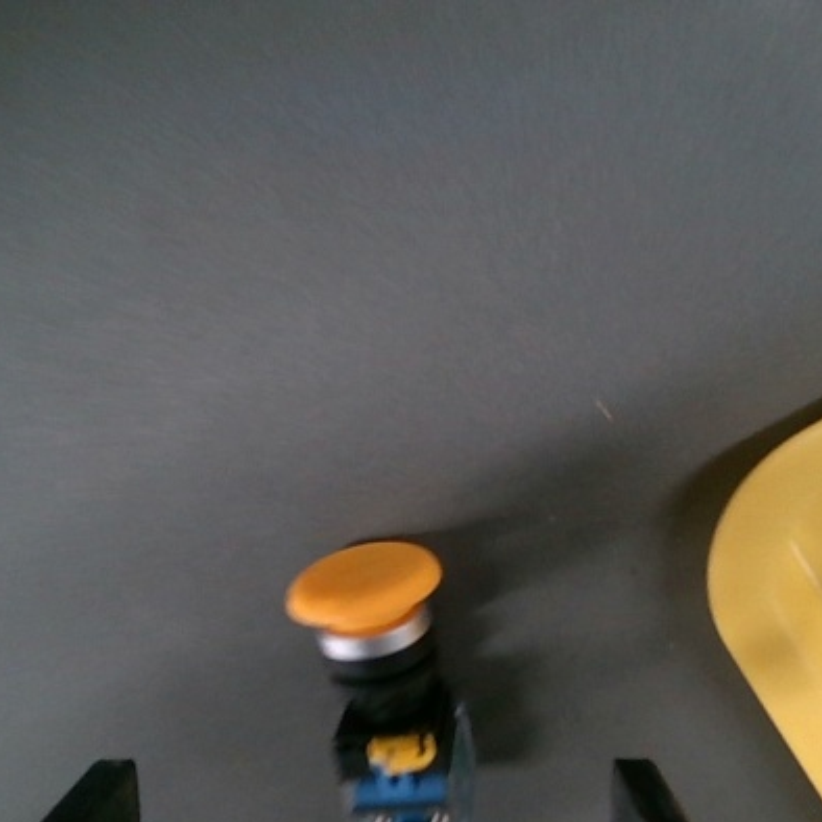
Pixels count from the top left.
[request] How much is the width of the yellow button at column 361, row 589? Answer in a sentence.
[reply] From the image, the width of the yellow button at column 361, row 589 is estimated at 3.6 cm.
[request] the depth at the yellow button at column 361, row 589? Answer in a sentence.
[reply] The camera is separated from the yellow button at column 361, row 589 by 19.4 cm.
